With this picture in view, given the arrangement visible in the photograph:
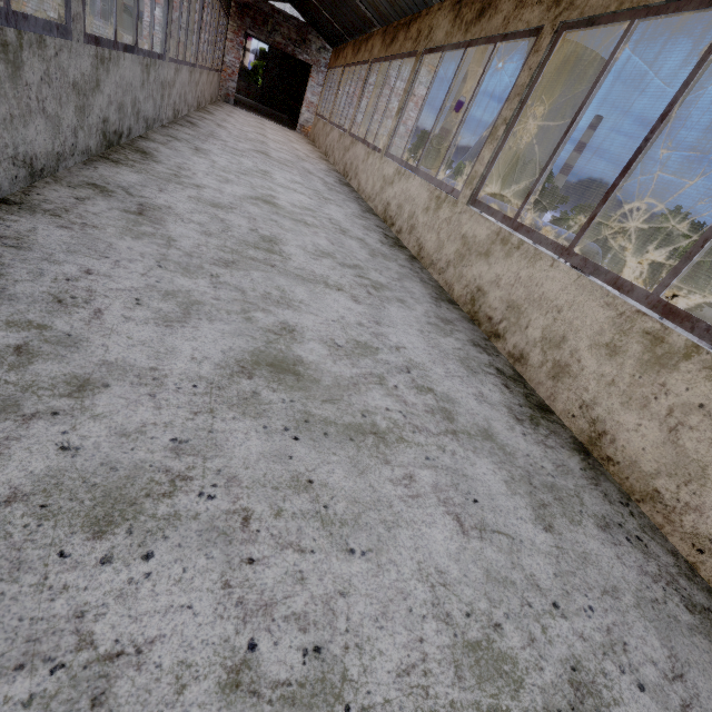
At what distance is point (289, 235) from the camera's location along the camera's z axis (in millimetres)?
3395

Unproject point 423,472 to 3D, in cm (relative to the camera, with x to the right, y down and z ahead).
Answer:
(28, 49, 150)

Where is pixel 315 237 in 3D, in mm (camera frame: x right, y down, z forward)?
(-415, -1212, 3641)

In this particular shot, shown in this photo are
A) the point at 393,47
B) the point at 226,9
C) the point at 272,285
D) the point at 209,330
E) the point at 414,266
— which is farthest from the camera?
the point at 226,9

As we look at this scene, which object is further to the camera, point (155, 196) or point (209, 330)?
point (155, 196)

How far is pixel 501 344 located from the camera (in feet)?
9.75

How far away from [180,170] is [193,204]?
1047 millimetres

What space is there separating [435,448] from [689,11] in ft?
9.81

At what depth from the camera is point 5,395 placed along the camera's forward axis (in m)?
1.10

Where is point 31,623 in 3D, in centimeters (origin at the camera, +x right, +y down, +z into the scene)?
(-67, 55, 73)

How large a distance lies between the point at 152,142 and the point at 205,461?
4.72 metres

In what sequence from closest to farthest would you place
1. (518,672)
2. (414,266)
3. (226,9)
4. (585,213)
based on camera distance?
(518,672)
(414,266)
(226,9)
(585,213)

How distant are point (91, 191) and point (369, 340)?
226cm

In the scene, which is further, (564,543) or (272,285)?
(272,285)

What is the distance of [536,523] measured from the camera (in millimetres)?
1505

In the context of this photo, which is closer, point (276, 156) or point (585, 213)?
point (276, 156)

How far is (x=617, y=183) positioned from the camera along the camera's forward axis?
2.32 m

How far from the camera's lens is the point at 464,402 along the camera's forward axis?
209 centimetres

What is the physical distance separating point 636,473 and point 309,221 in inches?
144

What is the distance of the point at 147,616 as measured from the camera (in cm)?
81

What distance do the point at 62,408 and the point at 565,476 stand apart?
86.8 inches

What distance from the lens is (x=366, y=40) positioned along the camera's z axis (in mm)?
8617

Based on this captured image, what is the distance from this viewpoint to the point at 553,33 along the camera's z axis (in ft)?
9.95
